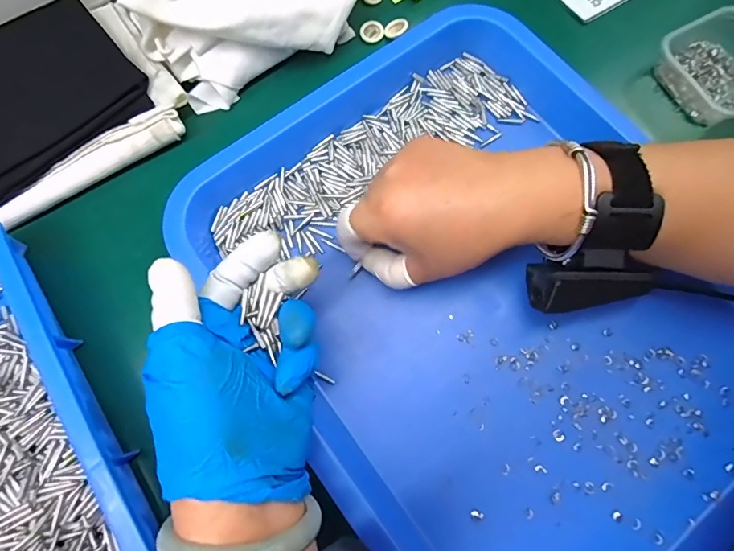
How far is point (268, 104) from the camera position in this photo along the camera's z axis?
35.4cm

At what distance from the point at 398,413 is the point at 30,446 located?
215mm

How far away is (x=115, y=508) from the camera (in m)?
0.23

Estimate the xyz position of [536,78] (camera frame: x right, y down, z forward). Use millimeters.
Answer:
(128, -149, 329)

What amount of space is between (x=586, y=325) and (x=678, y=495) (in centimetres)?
10.9

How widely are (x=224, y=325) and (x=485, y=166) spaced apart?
6.29 inches

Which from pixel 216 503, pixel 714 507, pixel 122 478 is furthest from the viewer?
pixel 714 507

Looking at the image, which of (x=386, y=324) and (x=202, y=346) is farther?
(x=386, y=324)

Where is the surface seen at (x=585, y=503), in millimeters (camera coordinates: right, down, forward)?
(130, 135, 275)

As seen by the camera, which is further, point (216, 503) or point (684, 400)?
point (684, 400)

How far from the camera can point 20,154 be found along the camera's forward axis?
1.004 feet

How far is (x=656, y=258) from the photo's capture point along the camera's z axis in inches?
10.36

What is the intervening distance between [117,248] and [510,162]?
0.879ft

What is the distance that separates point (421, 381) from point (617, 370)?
0.13m

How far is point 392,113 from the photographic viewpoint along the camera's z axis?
13.30 inches

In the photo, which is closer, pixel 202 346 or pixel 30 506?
pixel 202 346

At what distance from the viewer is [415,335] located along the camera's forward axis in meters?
0.30

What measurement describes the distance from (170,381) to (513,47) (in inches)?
12.63

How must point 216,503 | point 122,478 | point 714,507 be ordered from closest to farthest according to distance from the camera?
point 216,503, point 122,478, point 714,507

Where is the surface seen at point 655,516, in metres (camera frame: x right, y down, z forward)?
(0.171, 0.141, 0.273)

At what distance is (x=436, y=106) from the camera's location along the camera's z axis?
0.34 meters

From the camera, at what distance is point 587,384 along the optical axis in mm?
290

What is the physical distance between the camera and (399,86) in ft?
1.12
